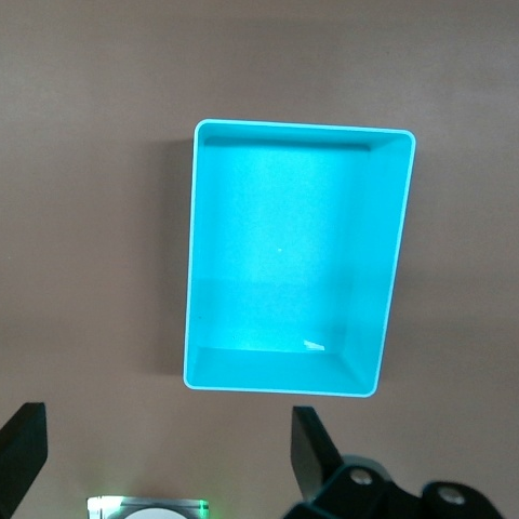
<question>Gripper needs to go left or right to reach the turquoise bin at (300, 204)?</question>
<answer>Right</answer>
<question>Vertical misalignment, gripper frame, to the turquoise bin: how much and which way?</question>
<answer>8.8 centimetres up</answer>
<question>If the end effector travels 70 centimetres straight along where it's pointed, does it stop short of the turquoise bin? True or false?</question>
<answer>False</answer>
